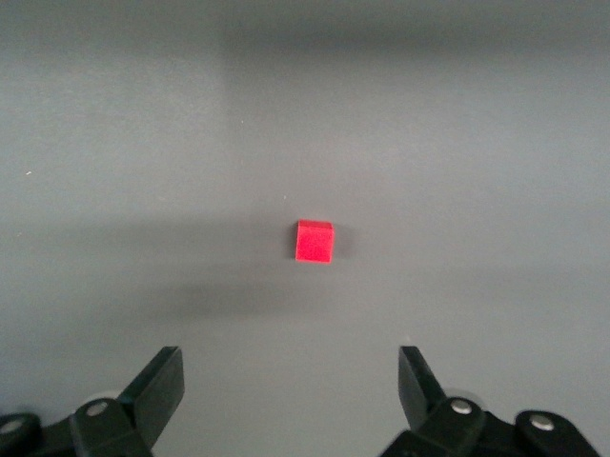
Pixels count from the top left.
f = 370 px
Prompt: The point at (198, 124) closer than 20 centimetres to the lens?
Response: no

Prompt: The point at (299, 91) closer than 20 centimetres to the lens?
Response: no

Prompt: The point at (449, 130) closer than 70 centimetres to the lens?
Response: yes

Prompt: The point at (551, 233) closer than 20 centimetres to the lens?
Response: no

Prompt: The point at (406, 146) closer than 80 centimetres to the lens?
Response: yes

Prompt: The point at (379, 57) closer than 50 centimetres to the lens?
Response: yes

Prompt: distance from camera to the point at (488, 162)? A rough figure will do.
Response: 39 centimetres

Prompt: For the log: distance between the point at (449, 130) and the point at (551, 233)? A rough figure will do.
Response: 17 centimetres

